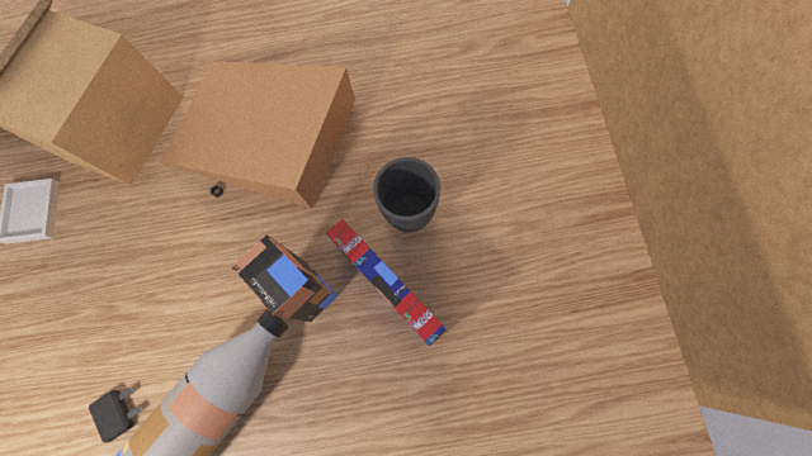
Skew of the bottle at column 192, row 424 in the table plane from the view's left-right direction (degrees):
52
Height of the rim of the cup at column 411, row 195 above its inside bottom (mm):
78
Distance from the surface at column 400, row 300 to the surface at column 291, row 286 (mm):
104
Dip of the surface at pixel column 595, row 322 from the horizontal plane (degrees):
0
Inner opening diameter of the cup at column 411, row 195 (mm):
59
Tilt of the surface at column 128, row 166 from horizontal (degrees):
90
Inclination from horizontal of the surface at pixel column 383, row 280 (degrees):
0
